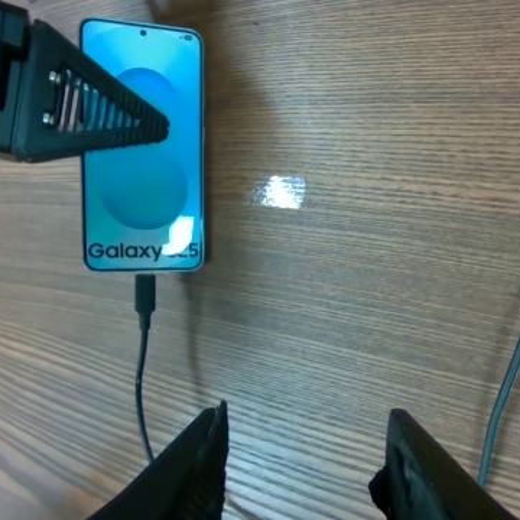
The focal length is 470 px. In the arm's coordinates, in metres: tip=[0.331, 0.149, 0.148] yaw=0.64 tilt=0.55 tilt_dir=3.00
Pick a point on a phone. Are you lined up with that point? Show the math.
Phone: at (142, 179)
Spot straight below the gripper: (430, 314)
Gap right in the picture ≈ -0.169 m
Gap up in the picture ≈ 0.073 m
Picture right, in the arm's axes = (cos(yaw), sin(yaw)) = (cos(0.64), sin(0.64)) = (0.802, 0.597)
Picture up, in the arm's axes = (-sin(yaw), cos(yaw)) = (-0.597, 0.802)
Move = gap right · picture right + gap up · picture up = -0.169 · (0.802, 0.597) + 0.073 · (-0.597, 0.802) = (-0.179, -0.042) m
Goal = tip + move = (0.331, 0.149) + (-0.179, -0.042) = (0.152, 0.107) m
Distance to move = √((-0.179)² + (-0.042)²) = 0.184 m
Lined up (within 0.02 m)? 0.184 ≥ 0.02, so no
